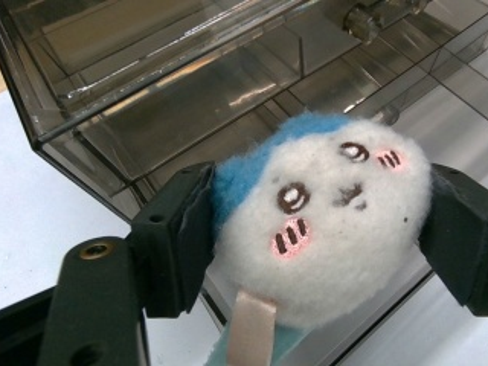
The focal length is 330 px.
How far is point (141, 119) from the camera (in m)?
0.093
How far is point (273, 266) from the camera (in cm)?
7.7
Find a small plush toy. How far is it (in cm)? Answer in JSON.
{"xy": [322, 195], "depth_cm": 8.3}
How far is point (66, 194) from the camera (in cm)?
19.2
